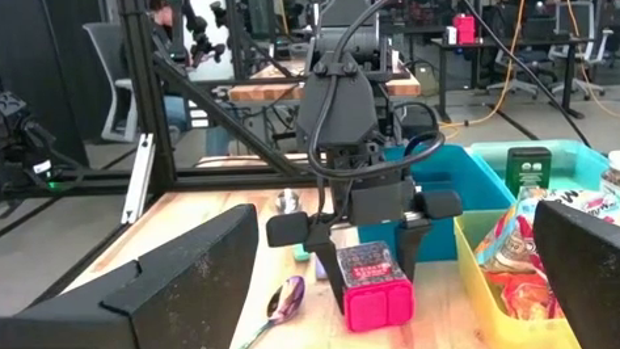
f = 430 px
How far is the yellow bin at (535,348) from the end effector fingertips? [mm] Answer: Right now, the yellow bin at (535,348) is 277 mm from the gripper tips.
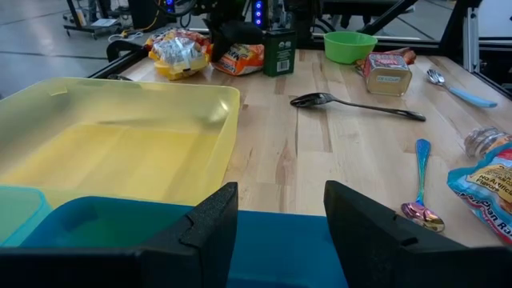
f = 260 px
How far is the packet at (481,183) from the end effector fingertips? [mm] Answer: Right now, the packet at (481,183) is 221 mm from the gripper tips.
